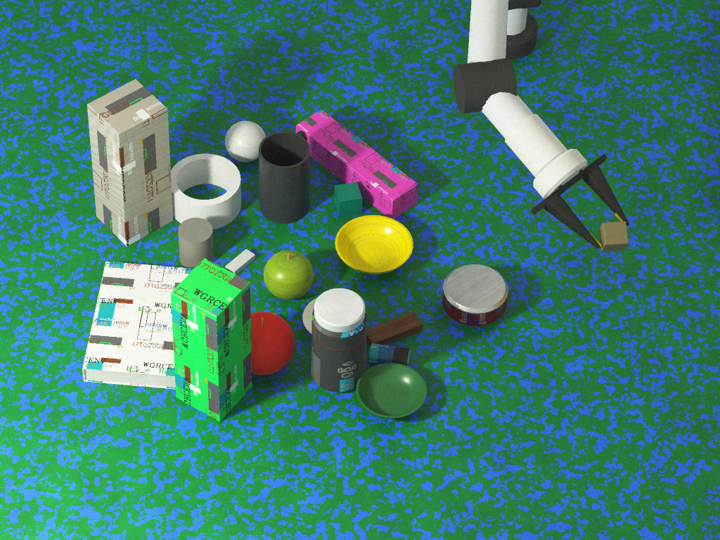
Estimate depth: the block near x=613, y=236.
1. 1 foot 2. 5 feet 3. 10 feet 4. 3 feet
3.
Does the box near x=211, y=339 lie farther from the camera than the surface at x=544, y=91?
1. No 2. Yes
1.
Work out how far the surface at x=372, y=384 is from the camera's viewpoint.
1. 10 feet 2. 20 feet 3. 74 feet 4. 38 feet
1.
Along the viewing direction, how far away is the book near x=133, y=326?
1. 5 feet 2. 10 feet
2.
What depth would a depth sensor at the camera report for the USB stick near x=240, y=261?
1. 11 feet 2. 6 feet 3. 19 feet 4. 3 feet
1.
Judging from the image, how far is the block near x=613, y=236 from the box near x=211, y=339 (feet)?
2 feet.
